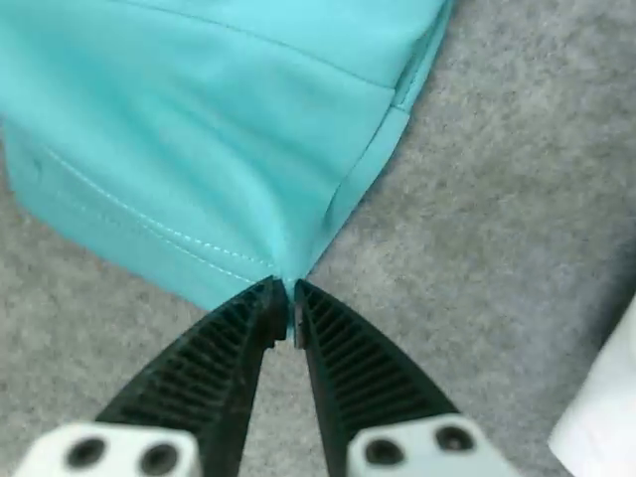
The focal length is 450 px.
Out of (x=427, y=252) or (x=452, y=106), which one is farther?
(x=427, y=252)

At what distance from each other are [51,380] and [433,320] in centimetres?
16.7

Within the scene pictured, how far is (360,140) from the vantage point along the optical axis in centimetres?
14.4

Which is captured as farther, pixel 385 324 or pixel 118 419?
pixel 385 324

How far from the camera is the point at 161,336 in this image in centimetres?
18.8

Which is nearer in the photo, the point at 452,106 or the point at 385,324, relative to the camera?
the point at 452,106

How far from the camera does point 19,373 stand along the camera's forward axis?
0.658 feet

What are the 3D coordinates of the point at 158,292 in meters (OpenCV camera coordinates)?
(-0.061, 0.024, 0.180)

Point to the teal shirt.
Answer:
[219, 130]

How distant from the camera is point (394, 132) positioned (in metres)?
0.145

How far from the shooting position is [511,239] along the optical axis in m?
0.163

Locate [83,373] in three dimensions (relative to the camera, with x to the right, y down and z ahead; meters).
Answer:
(-0.098, 0.060, 0.196)

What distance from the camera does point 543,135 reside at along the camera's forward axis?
0.148m

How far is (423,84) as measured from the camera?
143 mm

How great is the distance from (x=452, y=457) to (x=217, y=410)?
1.65 inches

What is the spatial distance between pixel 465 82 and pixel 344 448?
11.5 cm

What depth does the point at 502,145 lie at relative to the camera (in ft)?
0.492

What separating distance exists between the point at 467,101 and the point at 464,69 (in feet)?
0.033
